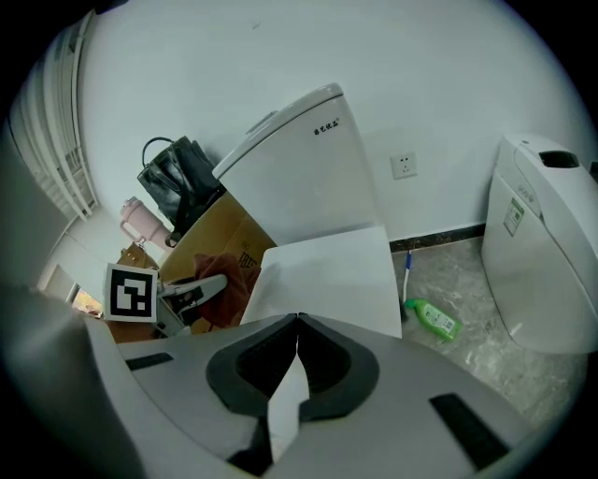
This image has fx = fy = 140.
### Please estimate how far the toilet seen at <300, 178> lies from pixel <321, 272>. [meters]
0.209m

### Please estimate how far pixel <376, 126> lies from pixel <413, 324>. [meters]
0.696m

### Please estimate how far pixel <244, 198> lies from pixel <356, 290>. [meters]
0.356m

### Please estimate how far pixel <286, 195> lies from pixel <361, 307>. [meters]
0.284m

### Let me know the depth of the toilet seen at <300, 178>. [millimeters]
285mm

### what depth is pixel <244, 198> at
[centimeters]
36.8cm

